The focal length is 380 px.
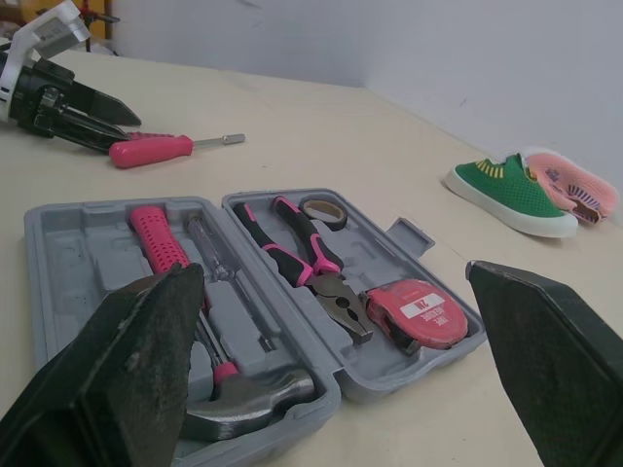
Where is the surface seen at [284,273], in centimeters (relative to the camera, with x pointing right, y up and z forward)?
(-1.8, -2.4, 24.6)

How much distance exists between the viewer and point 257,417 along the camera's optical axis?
16.2cm

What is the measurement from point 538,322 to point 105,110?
435 mm

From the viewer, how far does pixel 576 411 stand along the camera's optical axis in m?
0.061

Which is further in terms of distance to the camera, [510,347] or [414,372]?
[414,372]

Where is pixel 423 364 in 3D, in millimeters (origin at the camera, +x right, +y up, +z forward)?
(61, -70, 208)

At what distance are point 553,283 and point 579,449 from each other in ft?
0.093

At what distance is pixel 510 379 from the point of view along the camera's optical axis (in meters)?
0.080

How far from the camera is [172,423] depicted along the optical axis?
73 mm

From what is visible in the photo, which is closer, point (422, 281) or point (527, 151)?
point (422, 281)

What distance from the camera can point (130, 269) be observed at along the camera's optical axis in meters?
0.216

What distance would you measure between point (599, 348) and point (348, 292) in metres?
0.189

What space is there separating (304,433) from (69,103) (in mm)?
356

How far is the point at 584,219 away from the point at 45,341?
0.634 meters

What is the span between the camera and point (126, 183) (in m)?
0.319

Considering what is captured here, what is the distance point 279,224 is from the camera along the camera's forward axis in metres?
0.312

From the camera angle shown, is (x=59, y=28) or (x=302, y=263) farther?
(x=59, y=28)

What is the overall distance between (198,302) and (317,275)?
0.542 ft

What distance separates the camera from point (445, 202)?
45.7 centimetres

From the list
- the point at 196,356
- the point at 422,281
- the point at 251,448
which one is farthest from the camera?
the point at 422,281

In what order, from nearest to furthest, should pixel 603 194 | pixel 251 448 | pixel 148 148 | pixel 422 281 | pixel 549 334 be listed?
1. pixel 549 334
2. pixel 251 448
3. pixel 422 281
4. pixel 148 148
5. pixel 603 194

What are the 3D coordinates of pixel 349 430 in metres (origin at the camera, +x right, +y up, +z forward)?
(0.019, -0.096, 0.189)

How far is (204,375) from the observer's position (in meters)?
0.172
